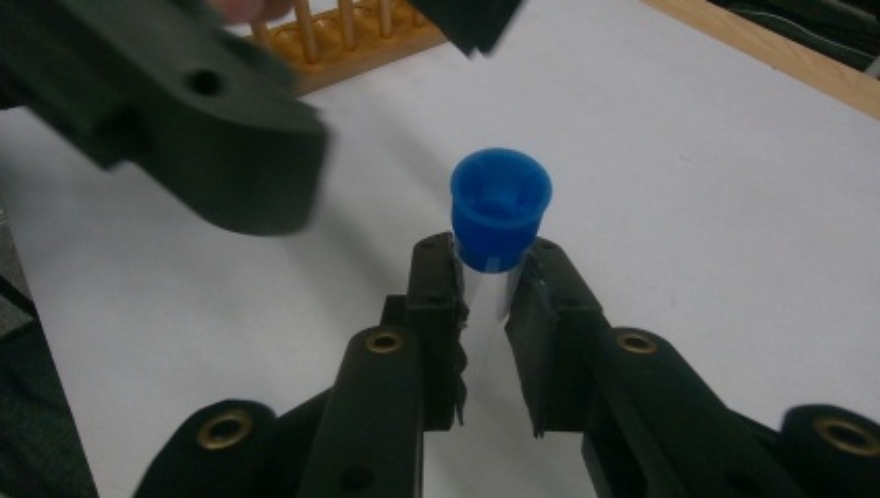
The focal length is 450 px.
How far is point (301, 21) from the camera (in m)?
0.296
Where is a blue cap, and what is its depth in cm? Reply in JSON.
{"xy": [503, 191], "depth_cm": 7.8}
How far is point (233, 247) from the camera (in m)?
0.242
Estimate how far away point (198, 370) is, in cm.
20.4
